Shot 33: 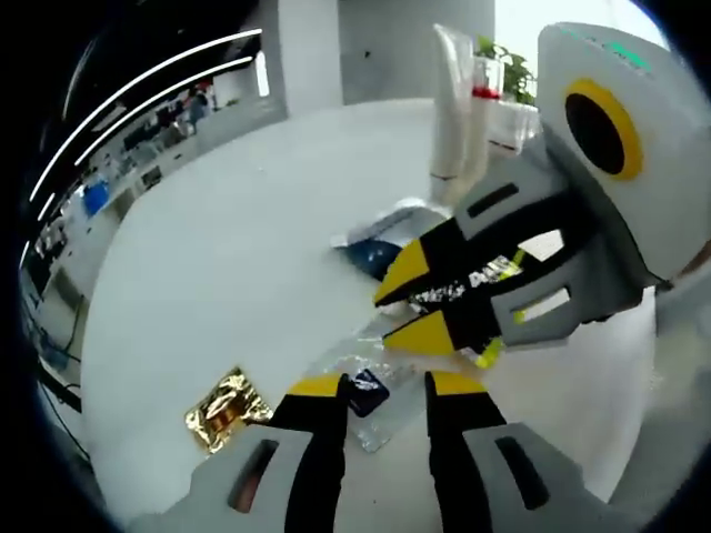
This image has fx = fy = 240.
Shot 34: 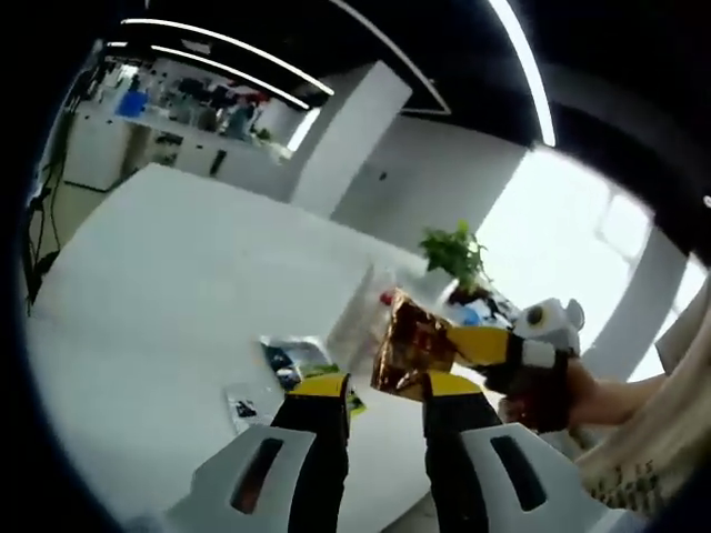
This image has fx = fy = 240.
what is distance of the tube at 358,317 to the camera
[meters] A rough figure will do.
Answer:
0.37
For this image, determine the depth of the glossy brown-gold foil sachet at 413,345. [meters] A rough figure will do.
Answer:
0.14
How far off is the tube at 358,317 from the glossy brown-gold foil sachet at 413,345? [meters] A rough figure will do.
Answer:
0.24
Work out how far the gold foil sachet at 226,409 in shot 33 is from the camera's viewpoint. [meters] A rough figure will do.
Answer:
0.11
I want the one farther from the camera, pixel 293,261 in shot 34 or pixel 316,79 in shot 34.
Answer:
pixel 316,79 in shot 34
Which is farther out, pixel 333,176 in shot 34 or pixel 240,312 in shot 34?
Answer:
pixel 333,176 in shot 34
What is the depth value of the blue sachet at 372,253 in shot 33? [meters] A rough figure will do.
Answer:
0.19
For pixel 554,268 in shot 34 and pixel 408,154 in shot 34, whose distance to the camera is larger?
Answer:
pixel 408,154 in shot 34
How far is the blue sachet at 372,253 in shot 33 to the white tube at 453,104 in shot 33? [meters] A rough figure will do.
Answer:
0.15
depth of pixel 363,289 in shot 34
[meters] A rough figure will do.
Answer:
0.36
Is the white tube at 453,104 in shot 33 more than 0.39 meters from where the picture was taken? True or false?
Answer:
false
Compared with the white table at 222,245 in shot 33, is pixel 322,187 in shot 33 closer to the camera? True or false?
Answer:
false
